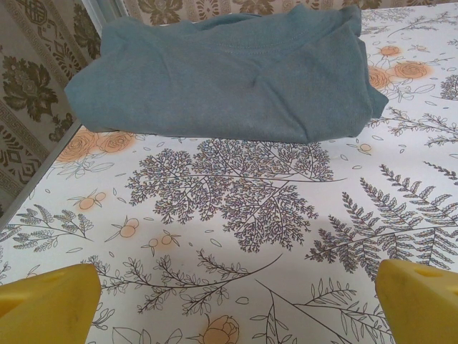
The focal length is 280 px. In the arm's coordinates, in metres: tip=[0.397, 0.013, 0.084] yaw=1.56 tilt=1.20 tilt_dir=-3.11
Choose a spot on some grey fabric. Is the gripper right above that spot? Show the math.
Grey fabric: at (283, 77)
Where the gripper would land: (253, 327)
Gap right in the picture ≈ 0.036 m
Gap up in the picture ≈ 0.162 m
Picture right, in the arm's axes = (cos(yaw), sin(yaw)) = (cos(1.56), sin(1.56)) = (0.011, 1.000)
Picture up, in the arm's axes = (-sin(yaw), cos(yaw)) = (-1.000, 0.011)
Move = gap right × picture right + gap up × picture up = 0.036 × (0.011, 1.000) + 0.162 × (-1.000, 0.011) = (-0.162, 0.038) m
Goal = tip + move = (0.397, 0.013) + (-0.162, 0.038) = (0.235, 0.051) m
Distance to move = √((-0.162)² + 0.038²) = 0.166 m
Lined up (within 0.02 m)? 0.166 ≥ 0.02, so no
